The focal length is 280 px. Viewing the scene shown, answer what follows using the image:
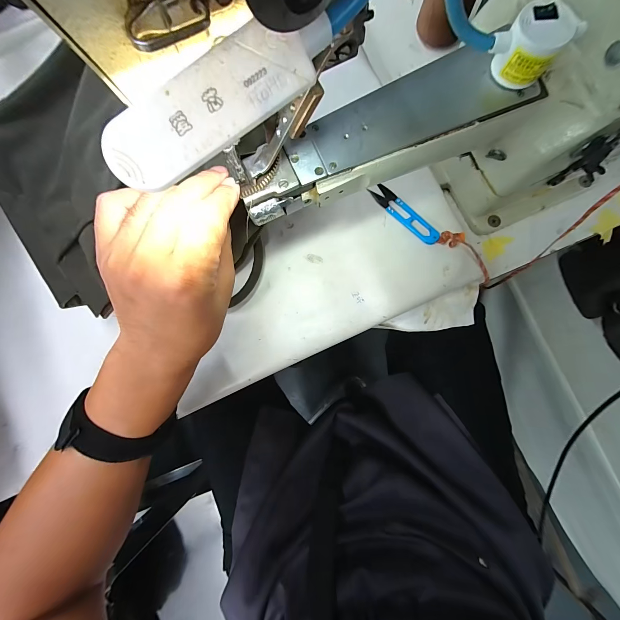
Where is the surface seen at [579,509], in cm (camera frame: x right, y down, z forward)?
(59.6, 44.1, 62.4)

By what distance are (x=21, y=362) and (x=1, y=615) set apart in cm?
26.8

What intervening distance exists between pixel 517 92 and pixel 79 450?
1.313 ft

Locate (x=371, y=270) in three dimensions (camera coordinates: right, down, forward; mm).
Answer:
(73, -47, 335)

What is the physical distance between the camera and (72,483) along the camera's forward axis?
0.20m

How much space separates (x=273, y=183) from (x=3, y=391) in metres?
0.42

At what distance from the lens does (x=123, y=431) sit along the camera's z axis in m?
0.20

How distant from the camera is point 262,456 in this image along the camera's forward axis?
430mm

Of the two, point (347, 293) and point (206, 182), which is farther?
point (347, 293)

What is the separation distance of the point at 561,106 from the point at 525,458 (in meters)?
0.88

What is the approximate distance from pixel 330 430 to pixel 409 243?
329 millimetres

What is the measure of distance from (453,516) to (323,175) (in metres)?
0.43

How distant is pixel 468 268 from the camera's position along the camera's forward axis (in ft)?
1.07

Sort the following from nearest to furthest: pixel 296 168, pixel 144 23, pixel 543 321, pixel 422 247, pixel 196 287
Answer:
pixel 144 23 < pixel 196 287 < pixel 296 168 < pixel 422 247 < pixel 543 321

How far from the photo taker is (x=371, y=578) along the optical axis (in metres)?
0.30

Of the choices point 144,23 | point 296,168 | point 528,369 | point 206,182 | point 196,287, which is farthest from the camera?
point 528,369

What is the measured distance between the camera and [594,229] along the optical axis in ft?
1.16

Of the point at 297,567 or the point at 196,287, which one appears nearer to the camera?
the point at 196,287

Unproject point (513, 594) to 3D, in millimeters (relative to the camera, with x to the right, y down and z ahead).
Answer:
(243, 339, 336)

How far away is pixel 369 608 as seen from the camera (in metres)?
0.29

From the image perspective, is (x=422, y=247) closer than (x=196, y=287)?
No

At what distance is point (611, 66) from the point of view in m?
0.19

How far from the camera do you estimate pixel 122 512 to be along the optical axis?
0.753ft
